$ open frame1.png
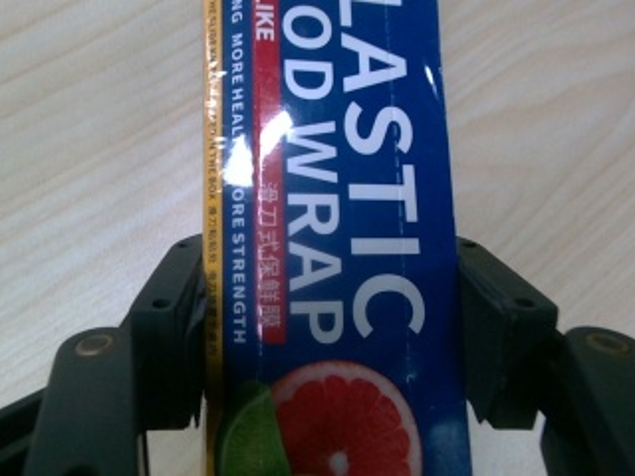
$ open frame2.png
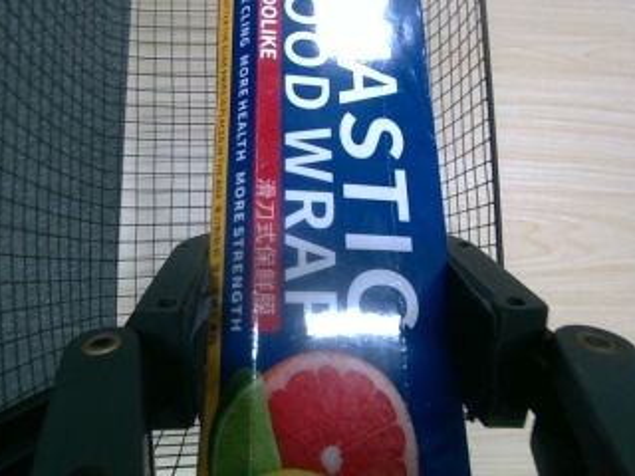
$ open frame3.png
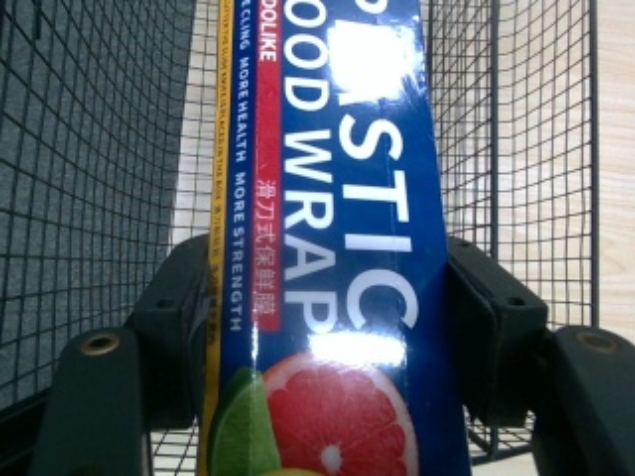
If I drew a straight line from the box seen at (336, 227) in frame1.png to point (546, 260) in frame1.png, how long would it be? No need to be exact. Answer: Just about 9 cm.
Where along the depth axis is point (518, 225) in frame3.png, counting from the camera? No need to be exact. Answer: Roughly 36 cm.
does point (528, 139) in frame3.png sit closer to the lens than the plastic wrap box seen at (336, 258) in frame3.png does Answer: nope
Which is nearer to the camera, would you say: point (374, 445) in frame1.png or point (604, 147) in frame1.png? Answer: Closer: point (374, 445) in frame1.png
